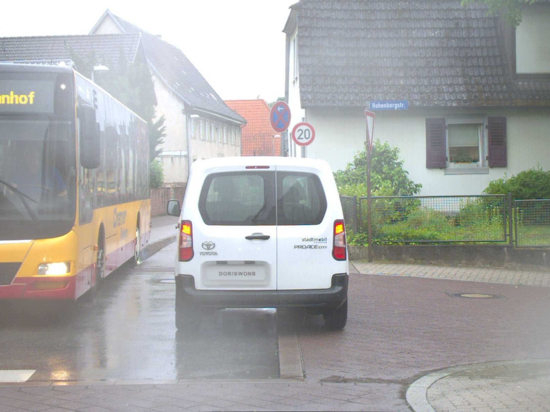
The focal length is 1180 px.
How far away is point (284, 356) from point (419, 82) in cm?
1971

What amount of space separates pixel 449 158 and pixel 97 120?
18.3m

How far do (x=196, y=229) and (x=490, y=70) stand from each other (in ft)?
66.1

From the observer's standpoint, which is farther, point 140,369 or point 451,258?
point 451,258

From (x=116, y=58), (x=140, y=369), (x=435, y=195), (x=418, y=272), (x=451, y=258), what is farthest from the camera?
(x=116, y=58)

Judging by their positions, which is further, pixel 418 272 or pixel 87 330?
pixel 418 272

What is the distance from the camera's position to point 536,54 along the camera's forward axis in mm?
30204

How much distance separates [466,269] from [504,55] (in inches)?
497

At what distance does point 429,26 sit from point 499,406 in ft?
78.7

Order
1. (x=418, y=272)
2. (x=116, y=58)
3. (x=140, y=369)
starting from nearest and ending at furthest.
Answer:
(x=140, y=369)
(x=418, y=272)
(x=116, y=58)

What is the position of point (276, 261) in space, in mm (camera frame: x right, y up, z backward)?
(13, -539, -11583)

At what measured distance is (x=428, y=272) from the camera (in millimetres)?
18681

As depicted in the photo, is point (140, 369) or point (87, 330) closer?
point (140, 369)

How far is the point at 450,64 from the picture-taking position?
30547 mm

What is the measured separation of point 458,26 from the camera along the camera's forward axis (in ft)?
103

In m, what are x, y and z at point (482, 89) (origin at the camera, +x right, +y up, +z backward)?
(5.26, 2.94, -29.80)

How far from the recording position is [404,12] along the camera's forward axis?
31.6 m

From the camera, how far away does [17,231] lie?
1236cm

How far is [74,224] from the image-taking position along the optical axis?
41.0ft

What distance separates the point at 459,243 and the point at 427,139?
10.0 metres

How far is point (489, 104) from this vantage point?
29.4m

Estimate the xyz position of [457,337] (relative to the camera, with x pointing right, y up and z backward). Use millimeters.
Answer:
(1897, -1360, -12244)

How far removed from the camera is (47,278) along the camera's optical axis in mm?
12382
